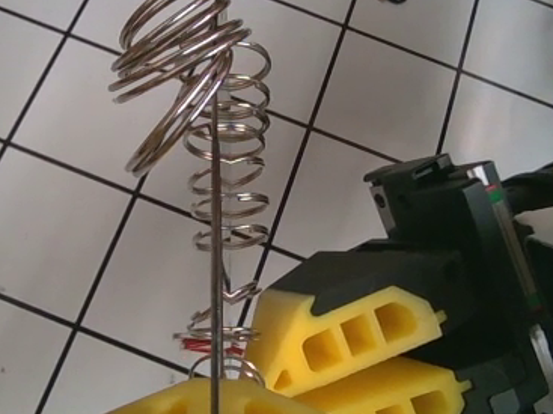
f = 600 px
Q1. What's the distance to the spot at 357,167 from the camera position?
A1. 45.8cm

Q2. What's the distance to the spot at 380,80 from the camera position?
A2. 48.6cm

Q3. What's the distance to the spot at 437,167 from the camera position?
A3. 20.6cm

